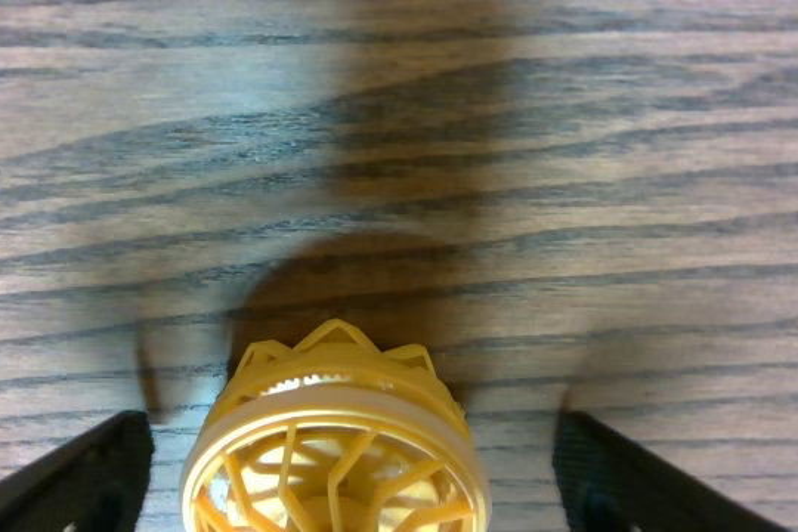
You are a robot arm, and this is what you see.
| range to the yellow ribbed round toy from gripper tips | 25 mm. |
